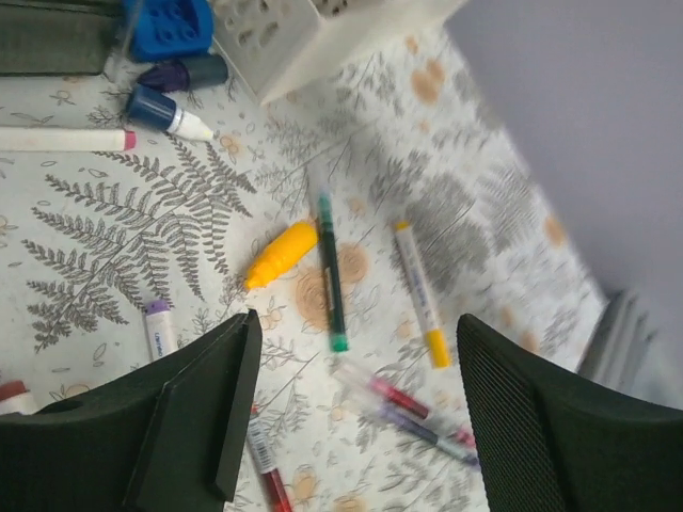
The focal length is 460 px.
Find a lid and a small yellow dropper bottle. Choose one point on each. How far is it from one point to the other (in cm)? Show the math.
Lid: at (152, 107), depth ~ 26.6 cm
Small yellow dropper bottle: at (292, 244), depth ~ 29.8 cm
Gap across the image ~ 11.1 cm
Depth gap = 29.8 - 26.6 = 3.2 cm
Total distance = sqrt(gap across the image**2 + depth gap**2) = sqrt(11.1**2 + 3.2**2) = 11.6 cm
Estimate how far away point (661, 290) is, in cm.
62.6
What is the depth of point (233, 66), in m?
0.33
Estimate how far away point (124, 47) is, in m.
0.26
